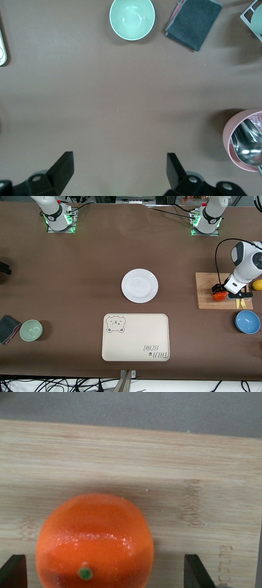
How far left or right of the fingertips is the orange at (94, 560)?
=> left by 0.5 centimeters
Distance of the orange at (94, 560) from the lens?
=> about 14.6 centimeters
In the eye-in-hand camera, how far vertically is the orange at (94, 560) from the gripper's approach line?
=> up by 0.8 centimeters
